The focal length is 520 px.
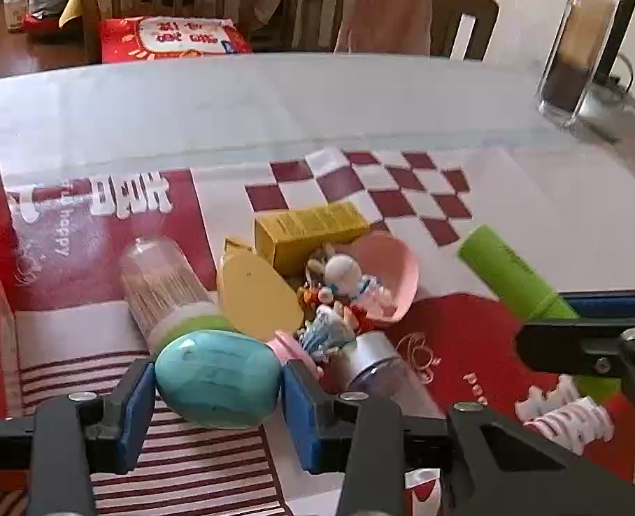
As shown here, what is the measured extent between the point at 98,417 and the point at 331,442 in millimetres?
51

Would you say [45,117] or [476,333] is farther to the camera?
[45,117]

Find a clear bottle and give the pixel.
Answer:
(384, 375)

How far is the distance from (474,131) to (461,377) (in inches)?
12.80

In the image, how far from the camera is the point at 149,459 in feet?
0.793

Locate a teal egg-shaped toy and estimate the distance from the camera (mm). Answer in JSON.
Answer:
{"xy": [215, 375], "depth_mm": 145}

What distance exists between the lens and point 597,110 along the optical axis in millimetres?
638

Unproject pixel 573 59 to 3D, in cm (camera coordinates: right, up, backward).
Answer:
(33.4, 24.2, -57.7)

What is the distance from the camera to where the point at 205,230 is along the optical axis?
365mm

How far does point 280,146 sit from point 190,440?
0.921ft

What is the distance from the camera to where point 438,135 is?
522 millimetres

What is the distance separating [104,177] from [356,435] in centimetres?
35.0

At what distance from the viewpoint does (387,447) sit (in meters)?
0.088

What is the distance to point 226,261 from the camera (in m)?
0.327

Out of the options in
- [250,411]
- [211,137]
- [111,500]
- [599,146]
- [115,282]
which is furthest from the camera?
[599,146]

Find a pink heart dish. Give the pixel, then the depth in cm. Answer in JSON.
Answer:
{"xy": [391, 270], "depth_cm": 34.8}

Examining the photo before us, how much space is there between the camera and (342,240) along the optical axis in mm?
345

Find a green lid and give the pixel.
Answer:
[191,325]

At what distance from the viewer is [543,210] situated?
466mm

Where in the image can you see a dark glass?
[573,67]

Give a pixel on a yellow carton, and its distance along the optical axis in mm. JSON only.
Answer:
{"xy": [310, 228], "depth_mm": 337}

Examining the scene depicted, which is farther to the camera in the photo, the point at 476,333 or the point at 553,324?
the point at 476,333

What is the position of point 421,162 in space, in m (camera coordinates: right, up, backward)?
(0.098, 0.087, -0.476)
